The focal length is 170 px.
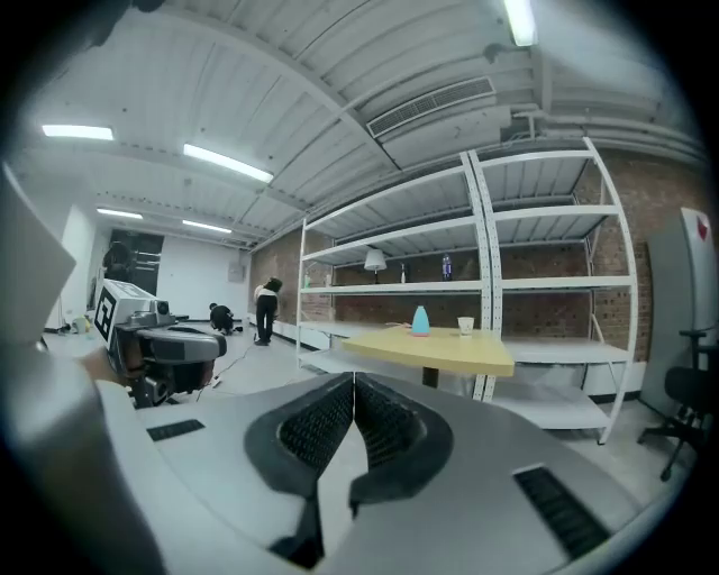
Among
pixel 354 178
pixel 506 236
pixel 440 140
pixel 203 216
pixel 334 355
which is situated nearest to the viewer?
pixel 506 236

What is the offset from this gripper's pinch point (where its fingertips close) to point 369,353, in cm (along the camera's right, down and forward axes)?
(5.5, 18.2, 48.1)

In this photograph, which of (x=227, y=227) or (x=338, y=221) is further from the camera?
(x=227, y=227)

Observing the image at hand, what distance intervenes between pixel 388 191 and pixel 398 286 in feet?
2.741

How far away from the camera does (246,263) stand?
5.340m

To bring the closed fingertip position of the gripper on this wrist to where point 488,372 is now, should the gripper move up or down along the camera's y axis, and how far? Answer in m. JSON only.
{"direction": "down", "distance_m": 0.164}

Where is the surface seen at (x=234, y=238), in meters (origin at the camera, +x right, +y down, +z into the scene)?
(-3.629, -1.484, 4.345)

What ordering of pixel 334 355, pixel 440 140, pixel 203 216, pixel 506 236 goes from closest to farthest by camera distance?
pixel 506 236 < pixel 440 140 < pixel 334 355 < pixel 203 216

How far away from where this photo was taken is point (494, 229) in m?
0.821

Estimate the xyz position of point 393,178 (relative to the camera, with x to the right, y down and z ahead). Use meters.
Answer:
(0.496, -1.437, 1.958)

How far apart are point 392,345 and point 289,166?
278.7cm

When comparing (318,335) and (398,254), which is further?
(318,335)

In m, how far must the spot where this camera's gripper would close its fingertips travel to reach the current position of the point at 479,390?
1.170

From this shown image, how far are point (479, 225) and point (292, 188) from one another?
294.2 cm

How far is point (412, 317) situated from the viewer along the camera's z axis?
1.779 m

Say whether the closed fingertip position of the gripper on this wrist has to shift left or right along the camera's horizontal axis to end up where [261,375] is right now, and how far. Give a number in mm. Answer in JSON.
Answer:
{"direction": "left", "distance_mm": 1051}

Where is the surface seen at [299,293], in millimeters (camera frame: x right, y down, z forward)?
(-700, 69, 2052)

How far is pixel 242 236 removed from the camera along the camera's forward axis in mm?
4477

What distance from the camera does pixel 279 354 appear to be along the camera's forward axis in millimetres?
2451

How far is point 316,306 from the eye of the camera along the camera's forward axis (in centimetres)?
283.6

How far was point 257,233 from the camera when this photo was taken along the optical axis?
4.201 meters

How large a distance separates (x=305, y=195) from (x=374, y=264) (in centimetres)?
238.0

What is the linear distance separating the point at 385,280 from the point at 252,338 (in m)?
3.087

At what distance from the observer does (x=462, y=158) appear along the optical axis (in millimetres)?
924

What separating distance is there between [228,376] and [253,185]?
2.786 metres

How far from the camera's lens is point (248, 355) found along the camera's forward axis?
2.223 meters

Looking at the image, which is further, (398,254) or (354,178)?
(354,178)
